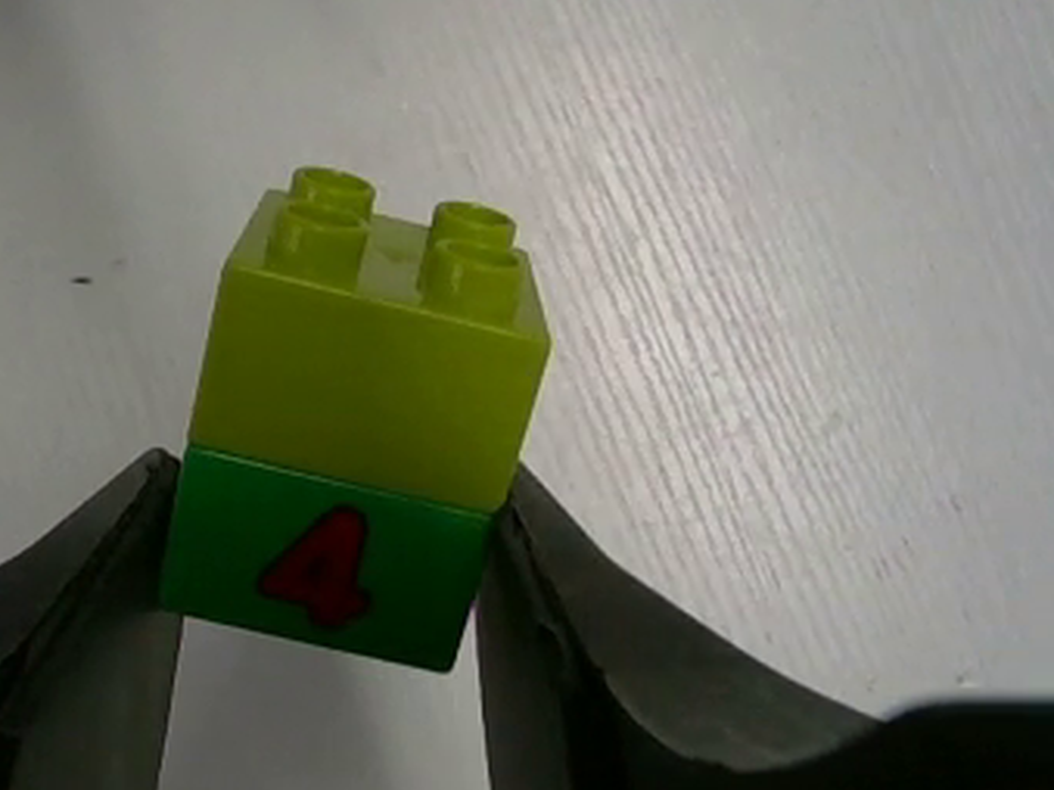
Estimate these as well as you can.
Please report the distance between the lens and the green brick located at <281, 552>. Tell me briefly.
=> The range from the camera to the green brick located at <281, 552> is 122 mm.
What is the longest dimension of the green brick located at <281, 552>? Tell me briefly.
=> A ruler laid along the green brick located at <281, 552> would read about 31 mm.
